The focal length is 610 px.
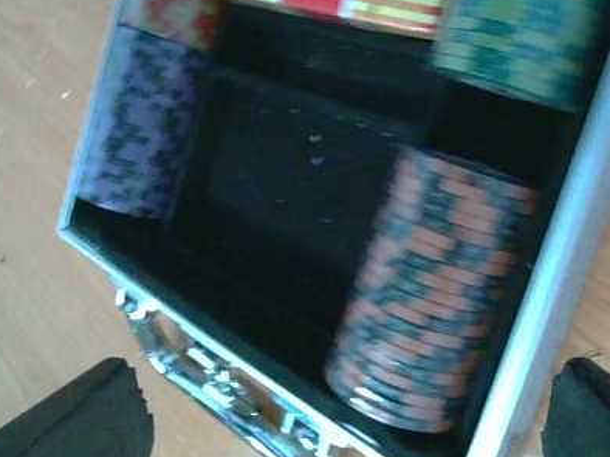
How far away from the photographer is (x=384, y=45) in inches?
7.46

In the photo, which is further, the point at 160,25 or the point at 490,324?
the point at 160,25

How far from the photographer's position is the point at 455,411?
16.0 centimetres

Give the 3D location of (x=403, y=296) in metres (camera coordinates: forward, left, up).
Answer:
(0.155, -0.025, -0.017)

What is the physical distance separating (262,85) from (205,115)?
3.0cm

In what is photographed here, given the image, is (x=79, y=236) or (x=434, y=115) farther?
(x=79, y=236)

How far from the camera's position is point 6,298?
36.7 cm

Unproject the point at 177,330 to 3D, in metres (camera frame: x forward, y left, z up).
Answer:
(0.272, 0.055, -0.044)

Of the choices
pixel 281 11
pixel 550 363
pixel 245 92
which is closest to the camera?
pixel 550 363

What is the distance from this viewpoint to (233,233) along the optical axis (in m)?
0.247

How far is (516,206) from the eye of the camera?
0.148 m

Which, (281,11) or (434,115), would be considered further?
(281,11)

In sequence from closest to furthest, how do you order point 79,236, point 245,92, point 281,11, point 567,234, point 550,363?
point 567,234 → point 550,363 → point 281,11 → point 245,92 → point 79,236

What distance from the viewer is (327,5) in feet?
0.616

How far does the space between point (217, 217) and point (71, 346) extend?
0.128 metres

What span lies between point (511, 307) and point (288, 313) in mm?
88

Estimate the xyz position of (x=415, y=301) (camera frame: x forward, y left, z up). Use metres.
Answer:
(0.154, -0.028, -0.018)

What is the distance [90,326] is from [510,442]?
0.732ft

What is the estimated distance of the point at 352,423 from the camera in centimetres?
17.3

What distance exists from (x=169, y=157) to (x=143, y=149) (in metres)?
0.011

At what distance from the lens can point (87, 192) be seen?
0.244 m

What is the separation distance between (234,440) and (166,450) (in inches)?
1.65

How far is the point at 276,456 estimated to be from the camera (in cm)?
21.9
